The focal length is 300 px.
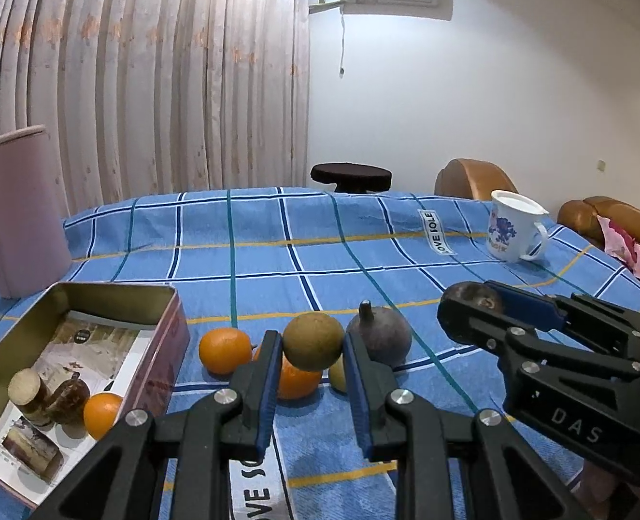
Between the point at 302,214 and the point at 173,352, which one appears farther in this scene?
the point at 302,214

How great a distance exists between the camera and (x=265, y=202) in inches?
16.84

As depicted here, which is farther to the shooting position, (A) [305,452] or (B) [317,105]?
(B) [317,105]

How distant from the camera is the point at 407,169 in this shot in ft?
8.090

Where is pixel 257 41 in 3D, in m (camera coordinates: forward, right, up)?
(1.518, -0.390, 1.428)

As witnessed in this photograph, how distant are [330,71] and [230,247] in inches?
98.28

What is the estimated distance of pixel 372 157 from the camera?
8.232ft

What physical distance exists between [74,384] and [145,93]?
1.254 meters

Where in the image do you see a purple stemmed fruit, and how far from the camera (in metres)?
[380,335], 0.199 metres

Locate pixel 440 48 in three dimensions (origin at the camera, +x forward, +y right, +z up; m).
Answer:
(1.879, 1.028, 1.777)

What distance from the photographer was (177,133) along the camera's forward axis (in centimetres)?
120.5

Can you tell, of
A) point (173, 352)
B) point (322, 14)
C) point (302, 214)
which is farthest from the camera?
point (322, 14)

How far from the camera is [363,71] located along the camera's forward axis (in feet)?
7.182

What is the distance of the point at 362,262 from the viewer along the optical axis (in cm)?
37.8

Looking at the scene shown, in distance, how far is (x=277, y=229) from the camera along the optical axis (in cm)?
41.5

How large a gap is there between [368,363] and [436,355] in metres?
0.163

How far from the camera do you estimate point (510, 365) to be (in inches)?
3.49

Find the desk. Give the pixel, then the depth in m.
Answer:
(259, 245), 0.400 m

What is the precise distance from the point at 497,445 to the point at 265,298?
0.260 meters
